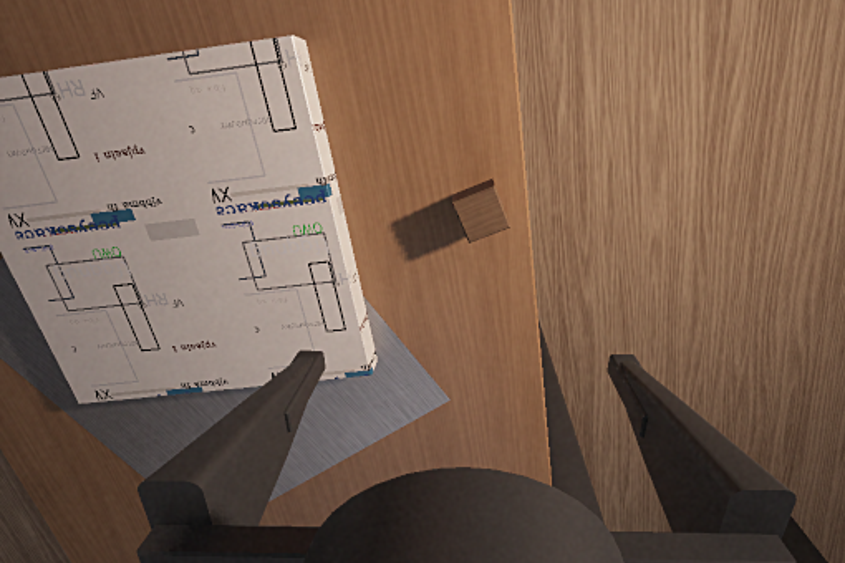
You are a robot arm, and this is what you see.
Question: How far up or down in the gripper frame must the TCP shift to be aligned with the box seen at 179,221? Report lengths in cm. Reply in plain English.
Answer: From the hand camera's perspective, the box seen at 179,221 is offset from the gripper centerline by 0.3 centimetres up.

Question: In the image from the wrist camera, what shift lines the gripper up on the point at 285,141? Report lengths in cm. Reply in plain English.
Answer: For the TCP to aim directly at the point at 285,141, the required in-plane correction is 12.5 centimetres left and 6.0 centimetres up.

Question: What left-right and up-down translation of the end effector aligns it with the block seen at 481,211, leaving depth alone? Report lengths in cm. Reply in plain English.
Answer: In its own frame, the gripper should go toward the block seen at 481,211 by 1.0 centimetres right and 1.3 centimetres up.

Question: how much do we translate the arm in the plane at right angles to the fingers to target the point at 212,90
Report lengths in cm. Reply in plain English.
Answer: For the TCP to aim directly at the point at 212,90, the required in-plane correction is 16.9 centimetres left and 9.3 centimetres up.

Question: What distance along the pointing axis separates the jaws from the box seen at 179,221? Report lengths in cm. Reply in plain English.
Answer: The forward distance from the fingertips along the approach axis to the box seen at 179,221 is 16.3 centimetres.

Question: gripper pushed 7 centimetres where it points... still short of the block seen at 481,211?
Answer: Yep

